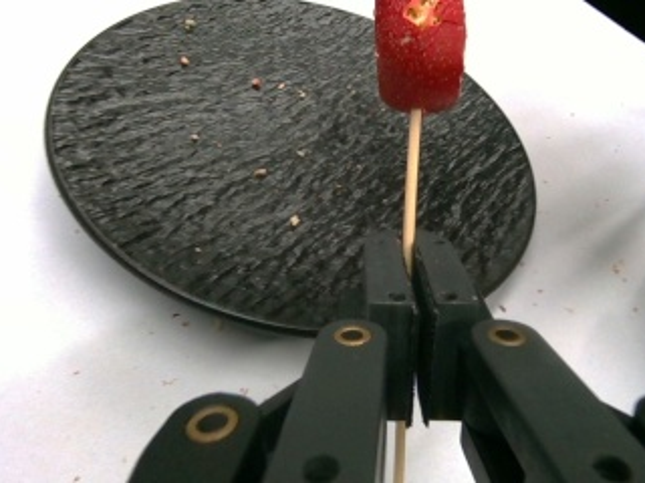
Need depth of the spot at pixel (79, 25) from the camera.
23.8 centimeters
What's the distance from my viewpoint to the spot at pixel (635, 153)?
27.6 centimeters
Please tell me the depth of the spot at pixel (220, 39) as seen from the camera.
22.8 centimeters
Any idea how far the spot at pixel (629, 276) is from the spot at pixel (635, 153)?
11.7 centimeters
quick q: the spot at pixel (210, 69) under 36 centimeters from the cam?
yep
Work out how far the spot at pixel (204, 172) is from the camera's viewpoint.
17.9 centimeters
